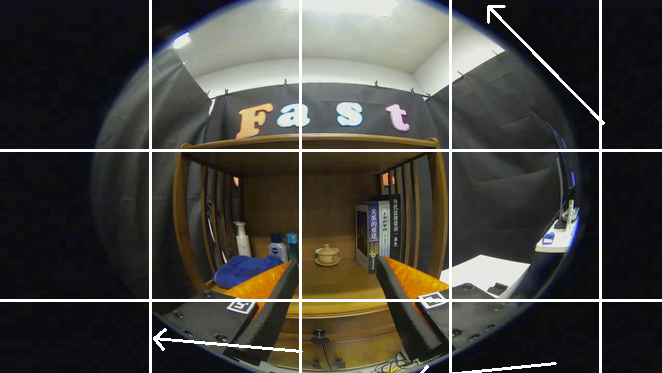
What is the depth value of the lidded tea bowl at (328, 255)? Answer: Roughly 51.4 cm.
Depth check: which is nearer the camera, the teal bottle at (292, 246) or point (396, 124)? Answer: The teal bottle at (292, 246).
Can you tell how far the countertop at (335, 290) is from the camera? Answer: Roughly 36.0 cm.
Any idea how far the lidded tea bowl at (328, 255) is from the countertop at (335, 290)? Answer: Roughly 16.4 cm.
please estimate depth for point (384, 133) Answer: Roughly 116.3 cm.
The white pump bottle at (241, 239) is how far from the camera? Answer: Roughly 48.1 cm.
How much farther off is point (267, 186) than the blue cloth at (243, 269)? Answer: Roughly 24.2 cm.
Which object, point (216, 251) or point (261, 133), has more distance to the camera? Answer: Point (261, 133).
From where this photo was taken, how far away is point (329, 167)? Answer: Roughly 50.9 cm.
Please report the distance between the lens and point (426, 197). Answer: Roughly 105.3 cm.
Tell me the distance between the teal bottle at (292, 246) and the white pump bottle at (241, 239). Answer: Roughly 17.7 cm.
